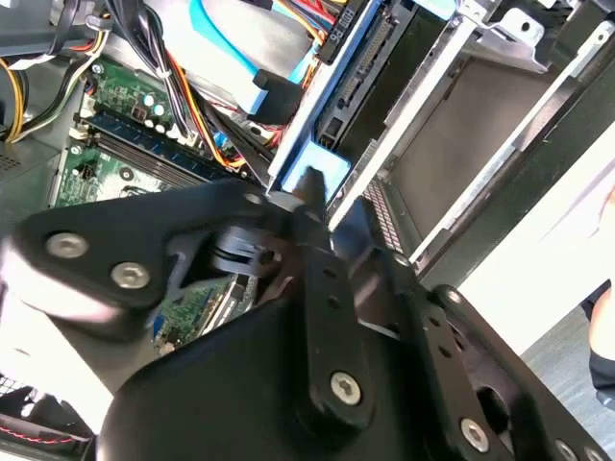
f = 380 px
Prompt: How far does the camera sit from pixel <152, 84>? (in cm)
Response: About 29.5 centimeters.

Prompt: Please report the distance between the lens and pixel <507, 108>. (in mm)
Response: About 197 millimeters.

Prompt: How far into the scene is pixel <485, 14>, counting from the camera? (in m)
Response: About 0.145 meters.

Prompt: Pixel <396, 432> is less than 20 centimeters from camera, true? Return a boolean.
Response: True

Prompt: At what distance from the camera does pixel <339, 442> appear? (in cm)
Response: About 6.0 centimeters.

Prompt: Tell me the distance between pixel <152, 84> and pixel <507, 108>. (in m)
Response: About 0.251 meters.

